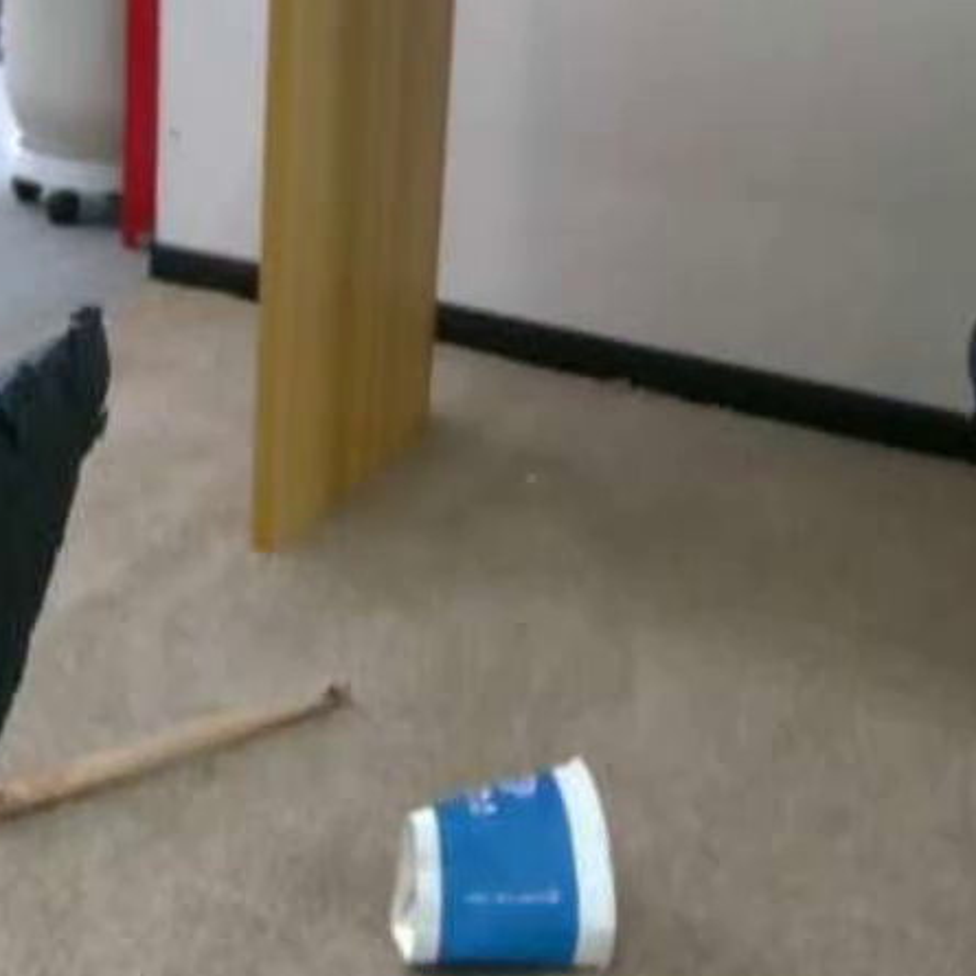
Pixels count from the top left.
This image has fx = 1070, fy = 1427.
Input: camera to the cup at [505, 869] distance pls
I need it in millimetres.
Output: 592 millimetres.
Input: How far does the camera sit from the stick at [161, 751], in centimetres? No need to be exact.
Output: 71 centimetres.
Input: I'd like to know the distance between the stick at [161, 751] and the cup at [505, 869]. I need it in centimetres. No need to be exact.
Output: 26 centimetres.
